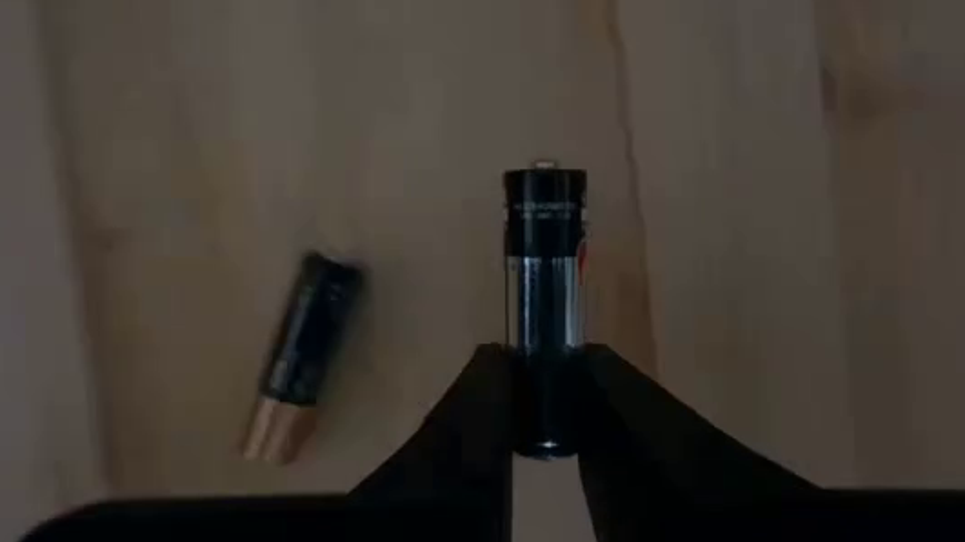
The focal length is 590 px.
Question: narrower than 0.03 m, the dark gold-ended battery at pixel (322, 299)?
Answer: yes

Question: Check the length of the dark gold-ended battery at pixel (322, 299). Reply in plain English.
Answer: A ruler laid along the dark gold-ended battery at pixel (322, 299) would read about 5 cm.

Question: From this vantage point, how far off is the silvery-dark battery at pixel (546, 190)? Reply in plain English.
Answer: The silvery-dark battery at pixel (546, 190) is at a depth of 9 cm.

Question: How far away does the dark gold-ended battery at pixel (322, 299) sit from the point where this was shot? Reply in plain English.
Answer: The dark gold-ended battery at pixel (322, 299) is at a depth of 14 cm.

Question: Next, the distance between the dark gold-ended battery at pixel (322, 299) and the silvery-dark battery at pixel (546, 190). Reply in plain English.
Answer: Straight-line distance, the dark gold-ended battery at pixel (322, 299) to the silvery-dark battery at pixel (546, 190): 7 cm.

